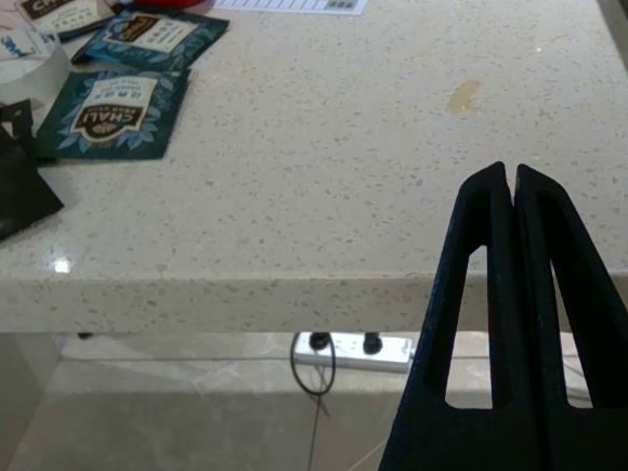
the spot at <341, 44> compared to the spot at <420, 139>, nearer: The spot at <420, 139>
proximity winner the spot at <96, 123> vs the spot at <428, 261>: The spot at <428, 261>
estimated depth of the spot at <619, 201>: 33.3 centimeters
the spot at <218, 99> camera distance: 44.5 centimeters
